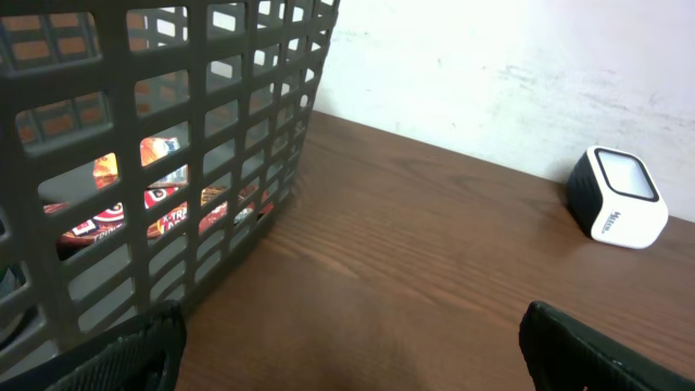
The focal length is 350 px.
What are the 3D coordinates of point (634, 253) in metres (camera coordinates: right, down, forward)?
(0.366, 0.074, 0.450)

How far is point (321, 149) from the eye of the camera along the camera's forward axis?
0.51 m

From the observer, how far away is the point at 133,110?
11.4 centimetres

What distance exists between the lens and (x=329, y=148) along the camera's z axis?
517mm

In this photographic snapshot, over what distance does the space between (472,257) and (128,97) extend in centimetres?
35.0

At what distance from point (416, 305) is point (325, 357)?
0.316 feet

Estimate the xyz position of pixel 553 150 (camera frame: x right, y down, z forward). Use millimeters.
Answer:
(324, -73, 560)

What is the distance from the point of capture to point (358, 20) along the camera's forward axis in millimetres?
536

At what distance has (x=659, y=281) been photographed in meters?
0.41

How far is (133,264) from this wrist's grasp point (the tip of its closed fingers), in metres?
0.11

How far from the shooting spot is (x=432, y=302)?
0.32 metres

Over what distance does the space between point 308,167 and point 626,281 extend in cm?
39.9

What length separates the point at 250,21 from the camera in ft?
0.53

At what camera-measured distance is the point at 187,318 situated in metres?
0.26

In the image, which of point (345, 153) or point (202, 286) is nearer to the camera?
point (202, 286)

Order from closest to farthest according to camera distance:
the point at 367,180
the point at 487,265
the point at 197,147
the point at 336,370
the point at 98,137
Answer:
the point at 98,137, the point at 197,147, the point at 336,370, the point at 487,265, the point at 367,180

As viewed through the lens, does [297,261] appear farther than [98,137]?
Yes

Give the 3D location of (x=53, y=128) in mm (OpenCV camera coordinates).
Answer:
(-285, -65, 335)

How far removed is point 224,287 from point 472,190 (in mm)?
359

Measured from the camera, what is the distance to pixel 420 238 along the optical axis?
15.32 inches

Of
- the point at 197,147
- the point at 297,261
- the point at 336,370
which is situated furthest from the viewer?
the point at 297,261

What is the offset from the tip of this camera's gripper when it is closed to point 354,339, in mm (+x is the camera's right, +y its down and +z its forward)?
(4, 77, 176)

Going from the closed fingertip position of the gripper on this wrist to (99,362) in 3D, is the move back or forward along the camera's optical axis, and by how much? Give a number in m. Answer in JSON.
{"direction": "back", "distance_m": 0.027}

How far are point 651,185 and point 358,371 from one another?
468 mm

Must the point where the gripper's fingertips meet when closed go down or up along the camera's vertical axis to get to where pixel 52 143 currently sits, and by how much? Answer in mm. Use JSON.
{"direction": "up", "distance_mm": 48}

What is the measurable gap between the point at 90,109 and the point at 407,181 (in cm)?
37.6

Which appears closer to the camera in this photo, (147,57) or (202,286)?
(147,57)
